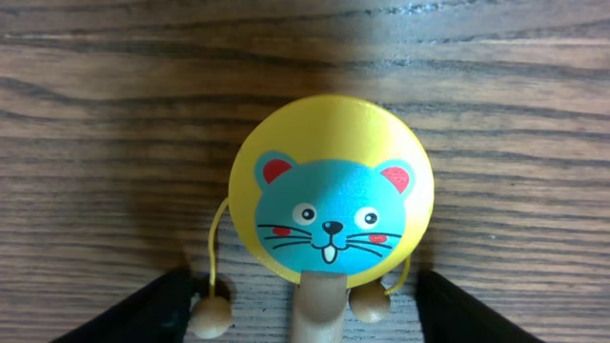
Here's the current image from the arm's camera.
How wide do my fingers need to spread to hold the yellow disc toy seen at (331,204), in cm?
Looks like 4.8 centimeters.
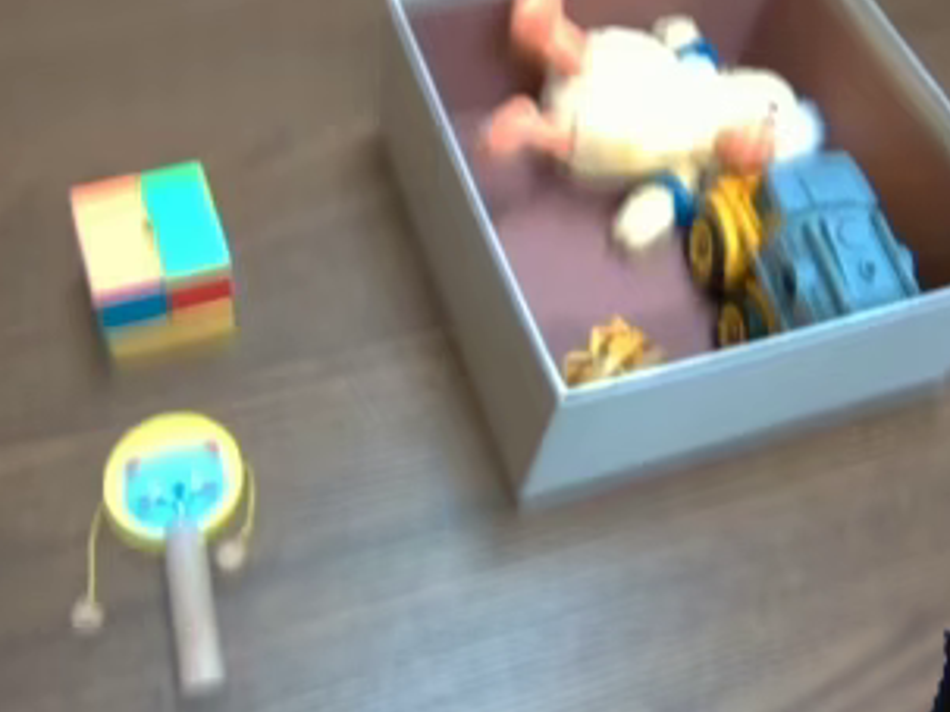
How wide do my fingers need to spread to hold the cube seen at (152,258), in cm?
Looks like 5.1 centimeters.
